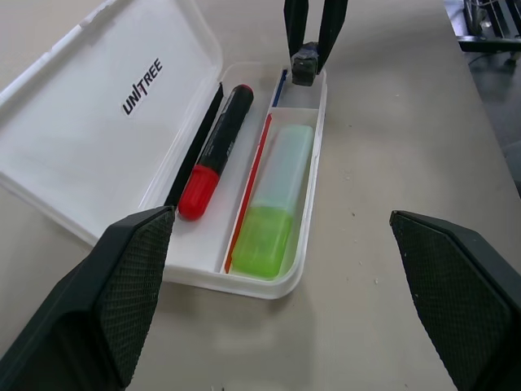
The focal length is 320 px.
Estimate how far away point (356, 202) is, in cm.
20.1
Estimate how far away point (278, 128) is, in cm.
24.0
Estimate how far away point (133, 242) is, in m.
0.07
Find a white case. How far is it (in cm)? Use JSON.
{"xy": [93, 163], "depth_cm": 16.5}
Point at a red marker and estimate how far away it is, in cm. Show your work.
Pixel: (208, 169)
Edges: (205, 147), (227, 157)
Size in pixels = √((227 − 205)² + (157 − 147)²) = 24 px
Physical size ≈ 1.7 cm
Depth = focal length × physical size ÷ size in pixels = 320 × 1.7 ÷ 24 = 22.7 cm
